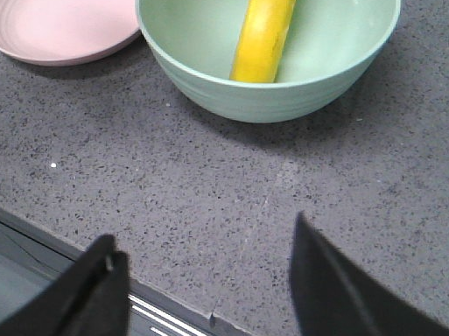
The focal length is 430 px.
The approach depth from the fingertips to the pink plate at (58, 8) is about 16 in.
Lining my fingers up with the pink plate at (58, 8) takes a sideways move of 6 in to the left.
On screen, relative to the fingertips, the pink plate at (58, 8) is higher.
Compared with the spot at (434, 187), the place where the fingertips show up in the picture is lower.
